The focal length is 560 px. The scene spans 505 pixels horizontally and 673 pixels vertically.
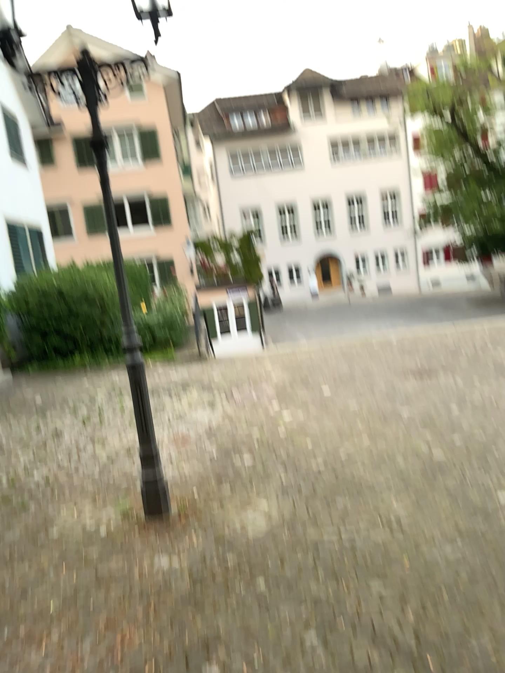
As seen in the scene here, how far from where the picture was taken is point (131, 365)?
12.1ft

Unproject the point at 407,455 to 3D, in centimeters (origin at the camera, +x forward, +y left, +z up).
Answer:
(477, -131, -102)

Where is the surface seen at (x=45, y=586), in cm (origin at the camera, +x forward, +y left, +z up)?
(317, 118, -142)

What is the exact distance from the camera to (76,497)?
4629 millimetres

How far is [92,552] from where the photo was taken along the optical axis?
11.7 feet

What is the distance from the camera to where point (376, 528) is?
3.45 metres

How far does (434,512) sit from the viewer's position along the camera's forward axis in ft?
11.8

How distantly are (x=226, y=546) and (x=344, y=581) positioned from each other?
2.71ft

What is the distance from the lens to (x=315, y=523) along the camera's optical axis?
11.9 ft

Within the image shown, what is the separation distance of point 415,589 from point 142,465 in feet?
6.53

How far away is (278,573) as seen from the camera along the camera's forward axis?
3.01m

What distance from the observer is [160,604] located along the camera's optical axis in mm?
2820

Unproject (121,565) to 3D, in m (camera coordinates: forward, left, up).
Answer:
(3.32, 0.78, -1.36)

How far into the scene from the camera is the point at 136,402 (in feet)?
12.6
